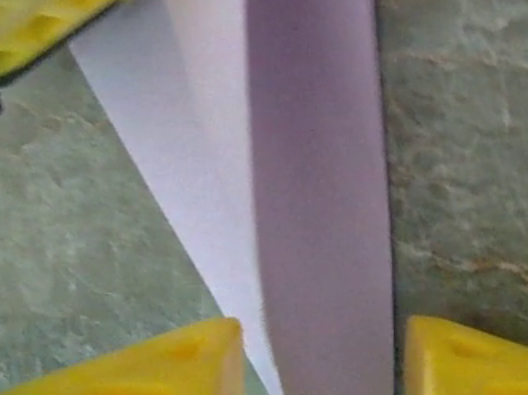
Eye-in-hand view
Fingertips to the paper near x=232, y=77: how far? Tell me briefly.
My estimate: 49 mm.
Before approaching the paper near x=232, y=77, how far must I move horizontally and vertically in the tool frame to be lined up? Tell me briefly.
It's 17 mm left and 28 mm up.
